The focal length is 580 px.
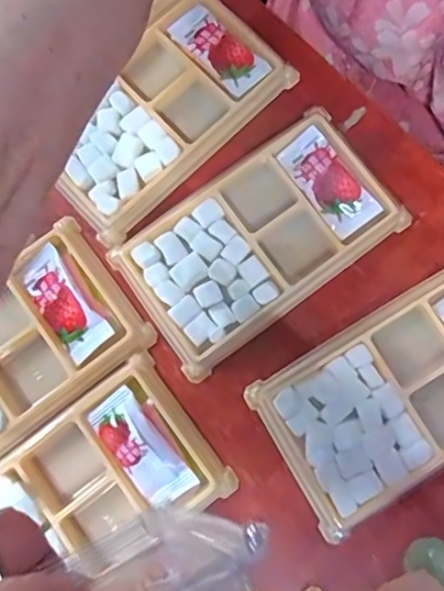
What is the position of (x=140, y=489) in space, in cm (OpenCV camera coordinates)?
(-3.7, 9.0, 28.1)

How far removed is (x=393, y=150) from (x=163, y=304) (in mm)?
148

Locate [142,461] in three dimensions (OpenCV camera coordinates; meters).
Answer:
(-0.036, 0.076, 0.279)

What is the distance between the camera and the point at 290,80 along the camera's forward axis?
0.30 m

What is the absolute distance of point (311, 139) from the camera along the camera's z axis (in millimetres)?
294

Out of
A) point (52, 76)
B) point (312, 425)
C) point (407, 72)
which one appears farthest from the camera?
point (407, 72)

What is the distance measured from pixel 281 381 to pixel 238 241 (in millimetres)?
72

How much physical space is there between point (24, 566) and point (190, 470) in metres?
0.10

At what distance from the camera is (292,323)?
0.973 feet

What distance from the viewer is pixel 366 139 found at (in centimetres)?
30.5

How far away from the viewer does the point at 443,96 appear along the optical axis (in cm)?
33.5

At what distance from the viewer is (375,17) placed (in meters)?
0.30

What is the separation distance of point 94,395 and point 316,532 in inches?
4.92

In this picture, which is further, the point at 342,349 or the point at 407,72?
the point at 407,72

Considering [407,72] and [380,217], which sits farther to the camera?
[407,72]

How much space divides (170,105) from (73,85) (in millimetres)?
119

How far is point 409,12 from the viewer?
0.29 meters

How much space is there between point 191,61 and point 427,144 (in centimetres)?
17.7

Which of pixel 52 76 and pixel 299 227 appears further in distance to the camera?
pixel 299 227

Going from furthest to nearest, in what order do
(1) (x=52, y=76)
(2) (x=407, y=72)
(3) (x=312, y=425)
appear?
(2) (x=407, y=72) > (3) (x=312, y=425) > (1) (x=52, y=76)

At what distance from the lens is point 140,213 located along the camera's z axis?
30.2cm

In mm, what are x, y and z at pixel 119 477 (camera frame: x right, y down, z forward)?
(-47, 84, 281)

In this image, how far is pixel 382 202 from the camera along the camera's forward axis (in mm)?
286
